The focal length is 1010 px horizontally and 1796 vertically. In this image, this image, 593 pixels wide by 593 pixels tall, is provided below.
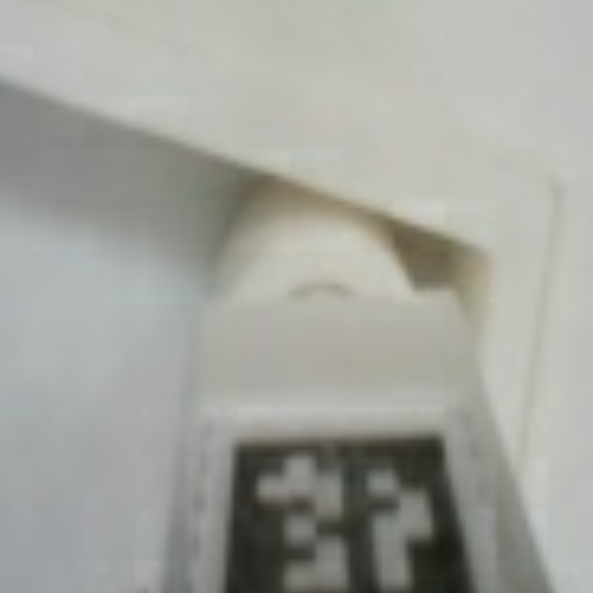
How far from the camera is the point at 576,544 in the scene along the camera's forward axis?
135mm

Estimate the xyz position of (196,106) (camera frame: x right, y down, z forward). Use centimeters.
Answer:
(-1.2, -1.3, 12.5)

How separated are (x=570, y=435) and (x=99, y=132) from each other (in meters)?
0.072

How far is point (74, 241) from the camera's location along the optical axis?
0.154 m

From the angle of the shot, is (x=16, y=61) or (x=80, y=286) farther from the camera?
(x=80, y=286)

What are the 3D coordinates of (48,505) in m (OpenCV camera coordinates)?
(-0.039, 0.018, 0.160)

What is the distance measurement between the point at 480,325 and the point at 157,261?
5.1cm

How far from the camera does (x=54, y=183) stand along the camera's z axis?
153 mm

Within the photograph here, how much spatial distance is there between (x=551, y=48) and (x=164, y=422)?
0.068 meters

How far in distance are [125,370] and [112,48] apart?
0.042 metres

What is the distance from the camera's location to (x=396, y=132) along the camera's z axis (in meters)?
0.126

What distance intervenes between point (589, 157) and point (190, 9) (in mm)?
51

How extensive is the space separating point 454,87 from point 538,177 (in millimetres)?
13

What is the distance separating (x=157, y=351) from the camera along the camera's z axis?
15.7 cm

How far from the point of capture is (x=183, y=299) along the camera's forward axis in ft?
0.511

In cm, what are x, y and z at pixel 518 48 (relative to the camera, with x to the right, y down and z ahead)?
(2.7, -1.7, 12.4)

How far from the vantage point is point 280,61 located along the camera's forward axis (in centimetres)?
12.3

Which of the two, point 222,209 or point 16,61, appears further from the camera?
point 222,209

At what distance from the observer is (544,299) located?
5.11 inches

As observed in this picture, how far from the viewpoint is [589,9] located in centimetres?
12.4
